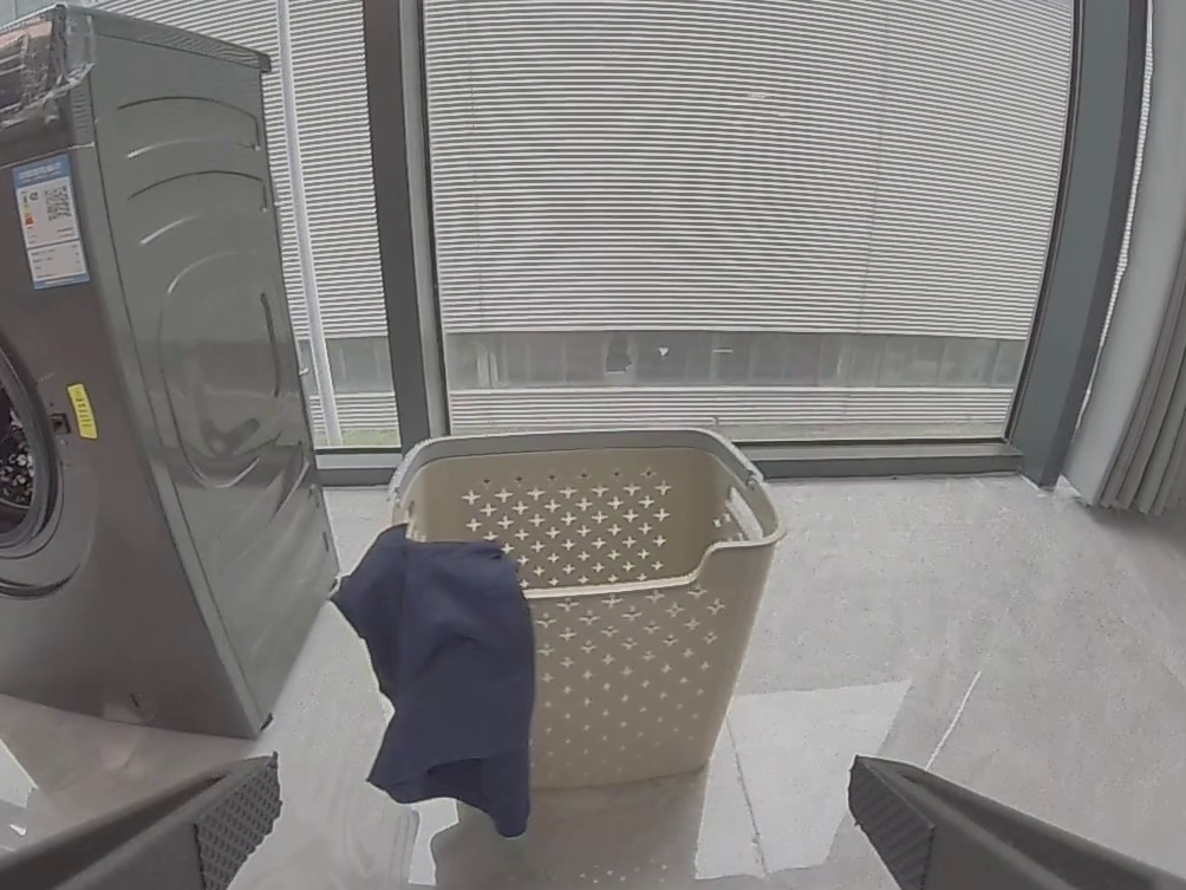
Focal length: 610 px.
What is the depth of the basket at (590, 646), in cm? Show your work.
Actual span: about 41.9 cm
Edges: (583, 431), (596, 784)
Span in the image = sqrt((596 - 583)^2 + (784 - 431)^2) = 353 px
Distance from the camera = focal length * actual span / span in the image = 610 * 41.9 / 353 = 72.4 cm
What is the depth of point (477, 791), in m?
0.564
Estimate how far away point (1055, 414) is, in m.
1.199
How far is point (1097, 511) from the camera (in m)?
1.152
